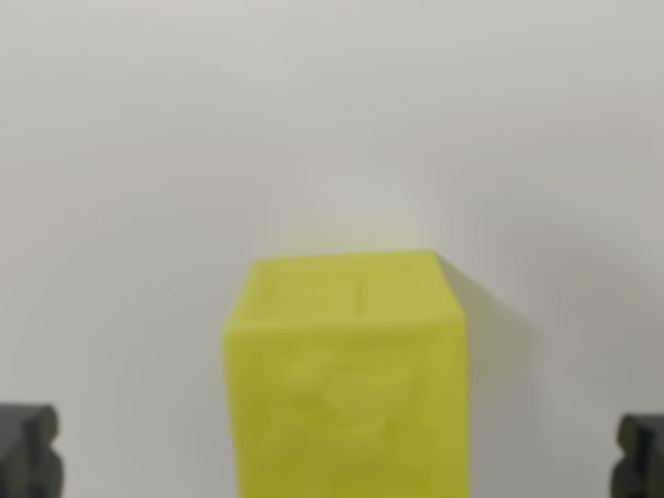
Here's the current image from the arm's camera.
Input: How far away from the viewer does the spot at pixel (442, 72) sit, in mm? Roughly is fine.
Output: Roughly 186 millimeters.
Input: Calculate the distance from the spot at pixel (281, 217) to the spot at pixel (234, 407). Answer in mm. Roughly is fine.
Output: Roughly 62 millimeters.
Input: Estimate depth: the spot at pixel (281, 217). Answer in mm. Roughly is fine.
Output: Roughly 197 millimeters.
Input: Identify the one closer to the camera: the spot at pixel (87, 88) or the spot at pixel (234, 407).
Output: The spot at pixel (234, 407).
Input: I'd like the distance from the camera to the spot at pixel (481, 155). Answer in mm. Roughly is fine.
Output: Roughly 192 millimeters.
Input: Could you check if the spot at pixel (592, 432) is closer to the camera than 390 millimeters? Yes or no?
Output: Yes.
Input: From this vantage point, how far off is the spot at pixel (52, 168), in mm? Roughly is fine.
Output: Roughly 195 millimeters.
